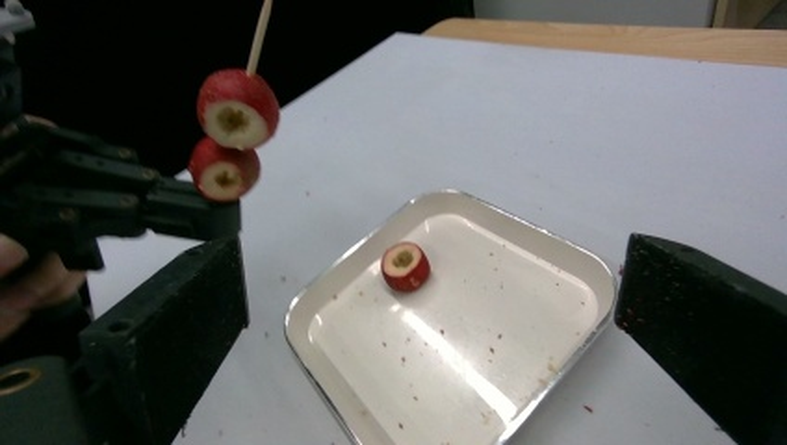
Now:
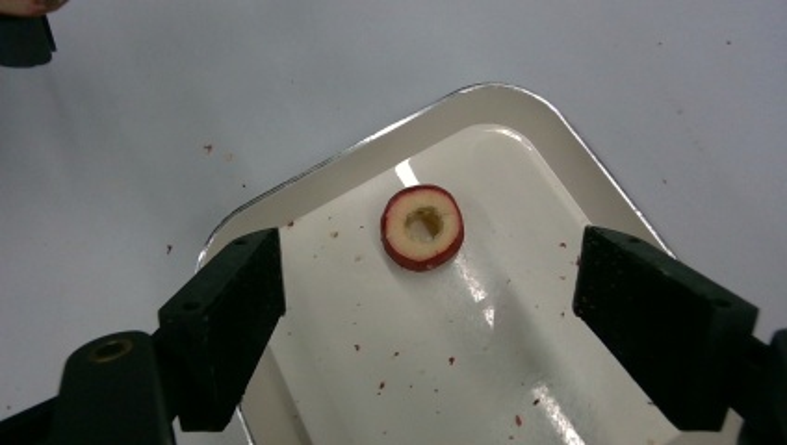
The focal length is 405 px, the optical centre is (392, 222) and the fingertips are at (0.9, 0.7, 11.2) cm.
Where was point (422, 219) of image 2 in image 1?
[403, 260]
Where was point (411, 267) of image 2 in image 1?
[404, 288]
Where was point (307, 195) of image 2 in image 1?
[338, 279]
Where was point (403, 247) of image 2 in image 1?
[393, 272]
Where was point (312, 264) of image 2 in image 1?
[351, 311]
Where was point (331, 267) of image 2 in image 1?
[362, 309]
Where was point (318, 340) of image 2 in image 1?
[360, 349]
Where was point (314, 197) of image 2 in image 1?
[344, 279]
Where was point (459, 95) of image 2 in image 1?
[409, 205]
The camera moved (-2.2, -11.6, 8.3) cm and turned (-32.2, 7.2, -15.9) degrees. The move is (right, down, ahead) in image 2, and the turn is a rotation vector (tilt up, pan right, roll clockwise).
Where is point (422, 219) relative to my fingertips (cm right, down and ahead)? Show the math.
In image 1: (403, 260)
Lens distortion: small
With the camera's turn undone = (403, 260) rotated by (32.2, -7.2, 15.9) degrees = (372, 14)
Disparity in y = 14 - 219 = -205 px
Pixels from centre = 14 - 222 = -208 px
Depth = (focal length × move down - pixels from centre × move ahead) / disparity = (405 × (-11.6) - (-208) × 8.3) / (-205) = (-4698 - (-1726.4)) / (-205) = -2971.6 / (-205) = 14.5 cm
Right of the camera = (x - centre x) × depth / focal length = (422 - 392) × 14.5 / 405 = 1.1 cm
Down from the camera = (y - centre y) × depth / focal length = (219 - 222) × 14.5 / 405 = -0.1 cm
From the fingertips = (right, down, depth) - fingertips = (1.1, -0.1, 14.5) - (0.9, 0.7, 11.2) = (0.2, -0.8, 3.3) cm
Between the fingers? no
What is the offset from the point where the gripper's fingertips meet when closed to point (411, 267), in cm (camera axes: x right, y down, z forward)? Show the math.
In image 1: (404, 288)
Lens distortion: small
With the camera's turn undone = (404, 288) rotated by (32.2, -7.2, 15.9) degrees = (365, 46)
Disparity in y = 46 - 267 = -221 px
Pixels from centre = 46 - 222 = -176 px
Depth = (focal length × move down - pixels from centre × move ahead) / disparity = (405 × (-11.6) - (-176) × 8.3) / (-221) = (-4698 - (-1460.8)) / (-221) = -3237.2 / (-221) = 14.6 cm
Right of the camera = (x - centre x) × depth / focal length = (411 - 392) × 14.6 / 405 = 0.7 cm
Down from the camera = (y - centre y) × depth / focal length = (267 - 222) × 14.6 / 405 = 1.6 cm
From the fingertips = (right, down, depth) - fingertips = (0.7, 1.6, 14.6) - (0.9, 0.7, 11.2) = (-0.2, 0.9, 3.4) cm
Between the fingers? no
